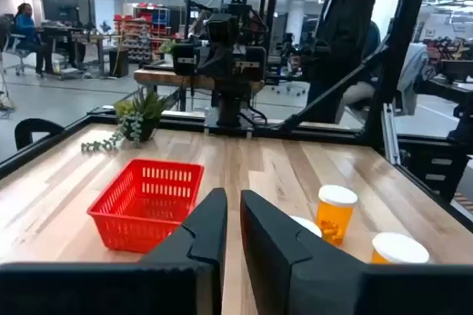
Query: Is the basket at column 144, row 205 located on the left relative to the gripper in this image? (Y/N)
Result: Y.
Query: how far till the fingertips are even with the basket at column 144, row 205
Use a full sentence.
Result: In the gripper's forward direction, the gap from the tips to the basket at column 144, row 205 measures 28.2 centimetres.
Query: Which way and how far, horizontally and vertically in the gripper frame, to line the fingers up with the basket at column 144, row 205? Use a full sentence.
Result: To line the gripper up with the basket at column 144, row 205 in its own frame, it should move 10.7 centimetres left and 16.1 centimetres down.
